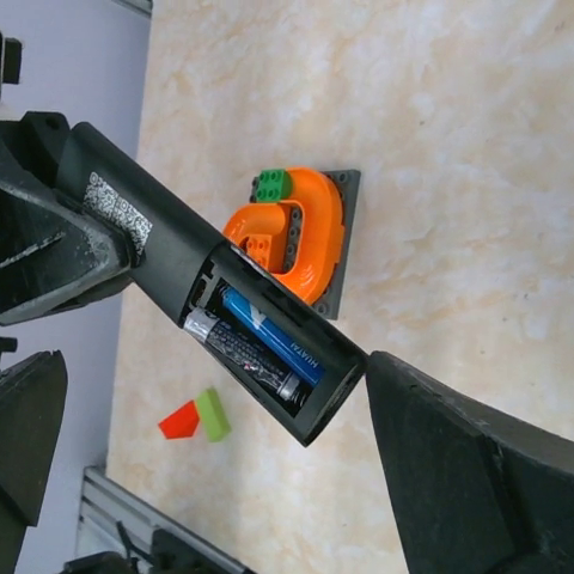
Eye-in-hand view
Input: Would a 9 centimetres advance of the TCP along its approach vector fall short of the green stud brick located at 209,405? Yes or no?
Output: Yes
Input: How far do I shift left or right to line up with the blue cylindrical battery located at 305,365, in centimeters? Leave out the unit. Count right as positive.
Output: 3
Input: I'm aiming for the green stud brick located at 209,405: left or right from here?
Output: left
